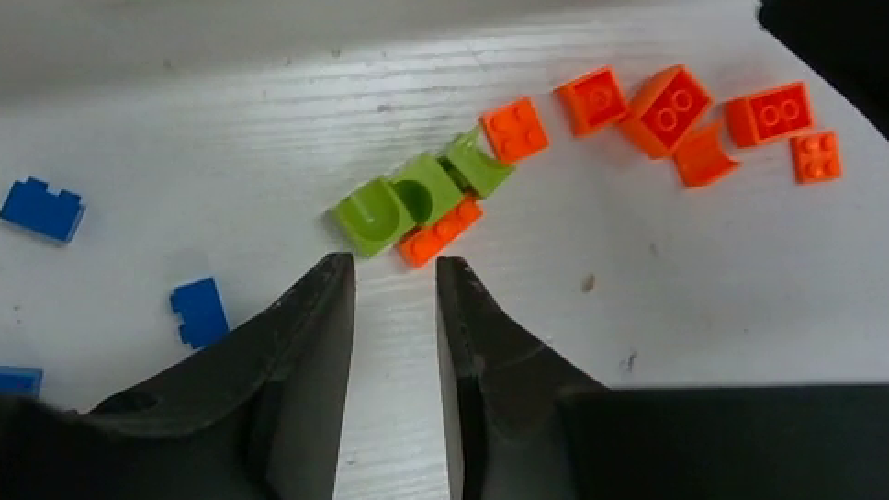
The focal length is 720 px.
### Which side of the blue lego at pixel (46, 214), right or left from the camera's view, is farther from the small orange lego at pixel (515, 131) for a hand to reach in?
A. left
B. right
A

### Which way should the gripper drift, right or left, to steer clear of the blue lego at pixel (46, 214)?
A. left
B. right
B

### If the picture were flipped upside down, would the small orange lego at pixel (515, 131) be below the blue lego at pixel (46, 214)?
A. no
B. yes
B

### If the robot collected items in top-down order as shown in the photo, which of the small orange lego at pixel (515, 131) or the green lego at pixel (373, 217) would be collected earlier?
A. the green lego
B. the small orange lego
B

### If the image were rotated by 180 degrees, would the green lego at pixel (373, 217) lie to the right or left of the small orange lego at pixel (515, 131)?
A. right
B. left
A

